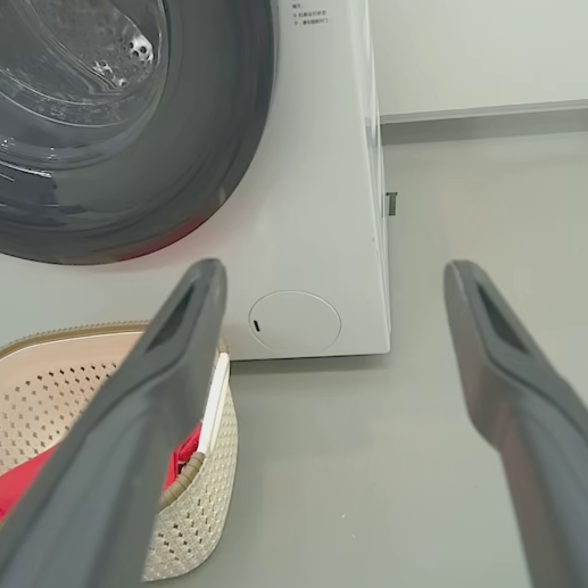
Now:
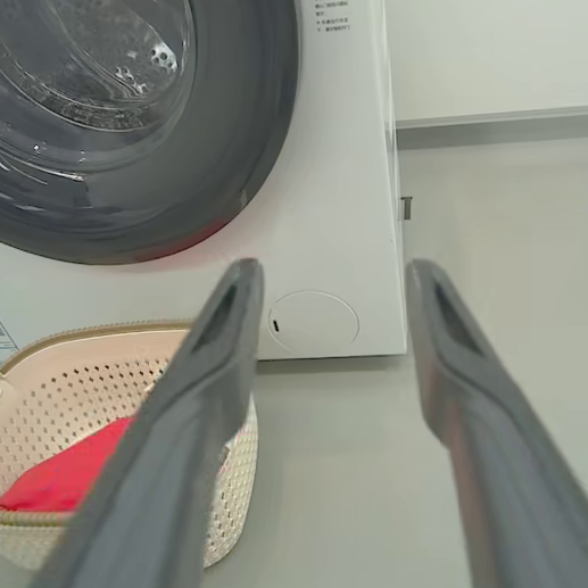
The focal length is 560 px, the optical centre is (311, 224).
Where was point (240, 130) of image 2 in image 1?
[216, 126]
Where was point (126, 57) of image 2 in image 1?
[104, 50]
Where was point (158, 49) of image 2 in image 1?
[137, 42]
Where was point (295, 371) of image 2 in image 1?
[277, 371]
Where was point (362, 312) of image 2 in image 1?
[343, 311]
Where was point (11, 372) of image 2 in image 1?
out of view
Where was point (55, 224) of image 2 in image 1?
[26, 223]
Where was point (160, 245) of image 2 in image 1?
[136, 244]
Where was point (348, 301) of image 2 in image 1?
[330, 301]
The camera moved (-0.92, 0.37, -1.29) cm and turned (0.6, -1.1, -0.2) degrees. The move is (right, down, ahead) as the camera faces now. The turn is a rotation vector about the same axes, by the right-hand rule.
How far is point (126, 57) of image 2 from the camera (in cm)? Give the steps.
Match in image 1: (104, 50)
Lens distortion: small
Without the rotation = (104, 50) rotated by (-0.6, 1.1, 0.2) degrees = (117, 57)
Parallax in x = 117 − 126 = -9 px, too small to triangulate
Depth ≈ 52.2 cm
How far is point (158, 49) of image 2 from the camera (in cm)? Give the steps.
Match in image 1: (137, 42)
Lens distortion: small
Without the rotation = (137, 42) rotated by (-0.6, 1.1, 0.2) degrees = (150, 49)
Parallax in x = 150 − 158 = -8 px, too small to triangulate
Depth ≈ 51.1 cm
